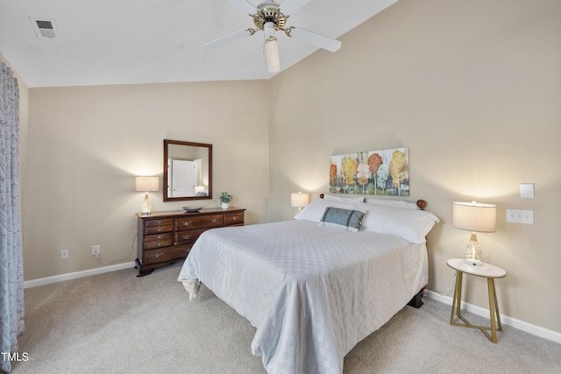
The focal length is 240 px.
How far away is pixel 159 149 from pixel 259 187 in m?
1.93

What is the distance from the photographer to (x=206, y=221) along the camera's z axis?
3.67 m

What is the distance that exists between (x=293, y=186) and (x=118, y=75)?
9.85ft

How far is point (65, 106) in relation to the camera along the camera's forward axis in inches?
119

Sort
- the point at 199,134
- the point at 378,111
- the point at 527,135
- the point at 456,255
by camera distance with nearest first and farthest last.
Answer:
the point at 527,135, the point at 456,255, the point at 378,111, the point at 199,134

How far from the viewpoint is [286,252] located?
1.81m

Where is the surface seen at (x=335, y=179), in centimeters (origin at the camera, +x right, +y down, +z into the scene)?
(83, -12, 361)

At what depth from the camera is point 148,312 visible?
2312 mm

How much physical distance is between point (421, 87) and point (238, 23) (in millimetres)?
2149

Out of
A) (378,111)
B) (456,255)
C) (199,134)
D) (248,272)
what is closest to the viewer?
(248,272)

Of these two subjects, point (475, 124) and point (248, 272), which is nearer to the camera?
point (248, 272)

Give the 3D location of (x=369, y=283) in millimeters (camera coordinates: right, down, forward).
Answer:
(643, 697, 1724)

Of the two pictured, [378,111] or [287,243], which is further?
[378,111]

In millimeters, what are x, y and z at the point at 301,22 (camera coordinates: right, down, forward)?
(262, -2098, 3035)

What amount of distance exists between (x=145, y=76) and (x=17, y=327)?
296cm

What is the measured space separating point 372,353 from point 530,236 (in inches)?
66.3

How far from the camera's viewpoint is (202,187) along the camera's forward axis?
4109 millimetres

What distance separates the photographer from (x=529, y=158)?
203 cm

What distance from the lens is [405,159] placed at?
281cm

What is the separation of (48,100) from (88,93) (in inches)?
16.7

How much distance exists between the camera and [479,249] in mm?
2127

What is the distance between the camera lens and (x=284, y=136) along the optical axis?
4590 mm

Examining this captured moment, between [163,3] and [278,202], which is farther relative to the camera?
[278,202]
